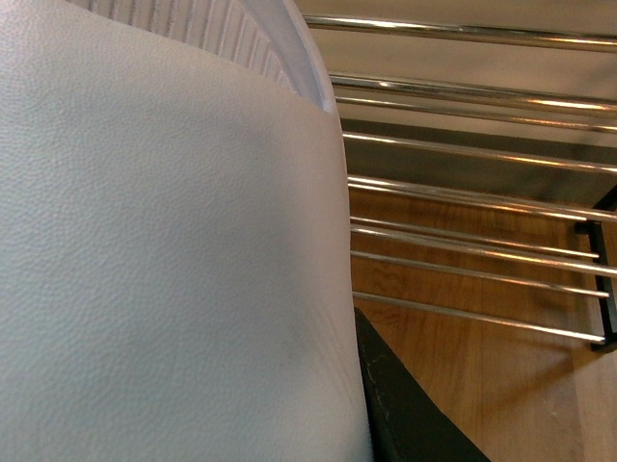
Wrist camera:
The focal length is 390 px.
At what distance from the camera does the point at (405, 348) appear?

about 523 mm

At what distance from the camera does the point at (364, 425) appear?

about 69 mm

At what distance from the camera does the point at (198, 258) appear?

about 60 mm

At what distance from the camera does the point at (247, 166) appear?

about 66 mm

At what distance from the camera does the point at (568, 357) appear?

about 503 mm

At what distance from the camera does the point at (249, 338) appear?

about 62 mm

